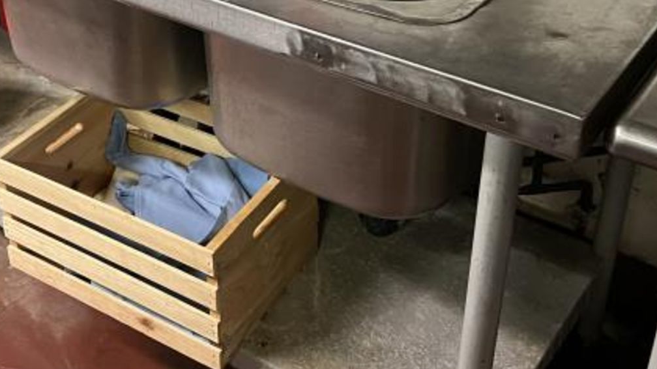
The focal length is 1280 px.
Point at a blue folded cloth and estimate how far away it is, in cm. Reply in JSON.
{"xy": [182, 187], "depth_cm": 214.4}
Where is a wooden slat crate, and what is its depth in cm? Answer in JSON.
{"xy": [144, 249], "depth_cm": 199.9}
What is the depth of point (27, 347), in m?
2.16
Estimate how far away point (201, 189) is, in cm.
212.6
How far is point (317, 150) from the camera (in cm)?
166.4
